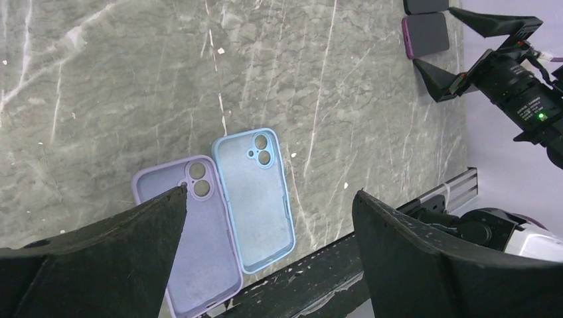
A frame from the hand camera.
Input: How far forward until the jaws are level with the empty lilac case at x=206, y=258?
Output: 0.024 m
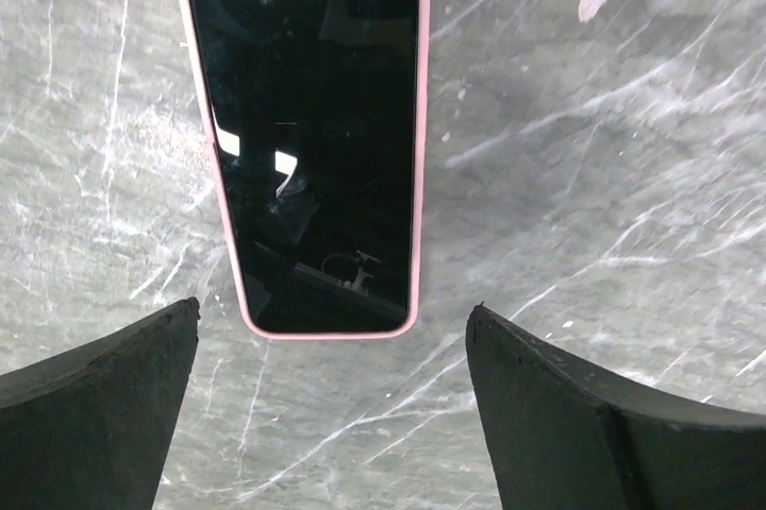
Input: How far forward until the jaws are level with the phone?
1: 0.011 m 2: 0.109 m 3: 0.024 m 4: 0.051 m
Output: 4
